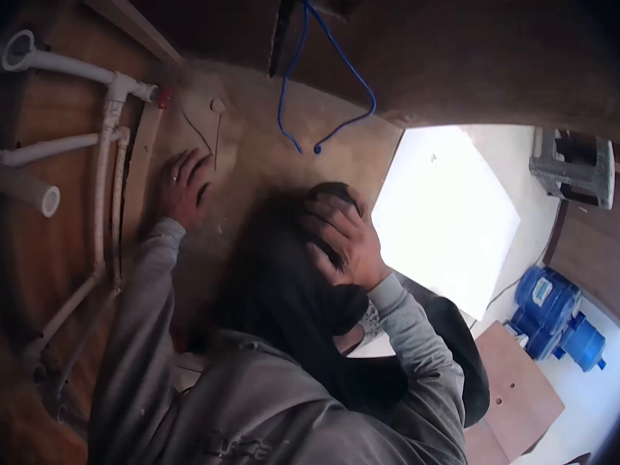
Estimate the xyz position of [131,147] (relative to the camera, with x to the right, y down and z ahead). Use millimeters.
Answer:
(-372, -186, 370)

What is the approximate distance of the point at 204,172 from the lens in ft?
1.416

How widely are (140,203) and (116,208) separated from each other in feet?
0.206

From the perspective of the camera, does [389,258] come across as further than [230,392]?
Yes

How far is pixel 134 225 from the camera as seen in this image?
41.9 centimetres

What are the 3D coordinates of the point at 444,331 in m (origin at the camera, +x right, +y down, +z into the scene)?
(0.317, 0.226, 0.454)

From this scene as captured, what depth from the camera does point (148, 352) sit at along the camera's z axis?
192 mm

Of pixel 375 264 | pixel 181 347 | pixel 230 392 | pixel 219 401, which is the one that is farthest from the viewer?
pixel 181 347

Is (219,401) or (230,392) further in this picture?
(230,392)

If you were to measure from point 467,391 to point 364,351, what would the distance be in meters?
0.557

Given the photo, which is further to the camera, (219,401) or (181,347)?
(181,347)

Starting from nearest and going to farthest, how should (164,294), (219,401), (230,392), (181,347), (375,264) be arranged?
1. (219,401)
2. (230,392)
3. (164,294)
4. (375,264)
5. (181,347)

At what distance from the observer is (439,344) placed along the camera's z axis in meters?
0.340

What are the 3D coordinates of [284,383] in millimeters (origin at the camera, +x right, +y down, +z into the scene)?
(-34, 209, 280)

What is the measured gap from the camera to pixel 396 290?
14.63 inches

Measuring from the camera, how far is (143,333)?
20.4 centimetres

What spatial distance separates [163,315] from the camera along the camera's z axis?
262 mm

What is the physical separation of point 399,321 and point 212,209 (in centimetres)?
42.4

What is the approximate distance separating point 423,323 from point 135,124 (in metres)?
0.676

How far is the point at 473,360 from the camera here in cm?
37.4

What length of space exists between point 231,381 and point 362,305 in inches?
14.01

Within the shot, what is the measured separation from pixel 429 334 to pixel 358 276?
0.566 feet

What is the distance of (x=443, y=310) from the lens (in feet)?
1.702
